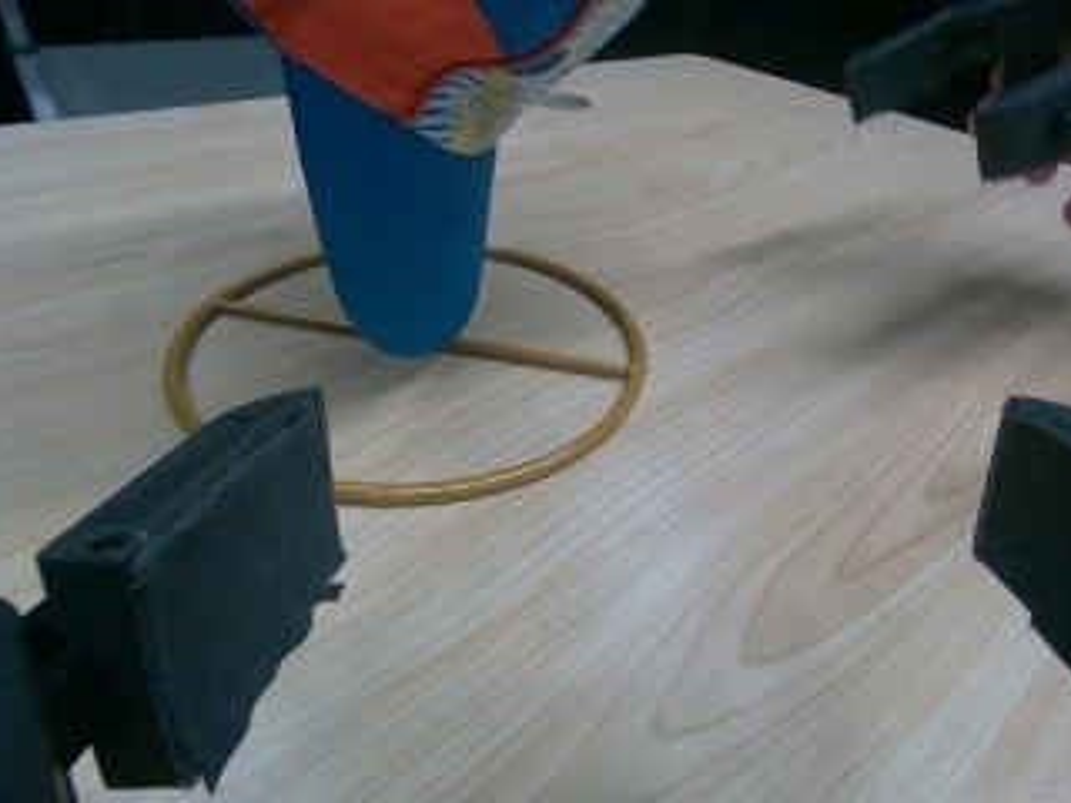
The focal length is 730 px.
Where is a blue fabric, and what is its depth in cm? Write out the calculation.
Location: (399, 192)
Opposite edges: (314, 214), (492, 180)
Size in the image = sqrt((492 - 314)**2 + (214 - 180)**2) = 181 px
Real size ~ 5.1 cm
Depth = focal length * real size / size in the image = 730 * 5.1 / 181 = 20.6 cm
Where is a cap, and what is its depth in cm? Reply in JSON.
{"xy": [373, 125], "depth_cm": 18.2}
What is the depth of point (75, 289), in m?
0.269
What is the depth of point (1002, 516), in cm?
8.8
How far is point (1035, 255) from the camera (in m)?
0.381
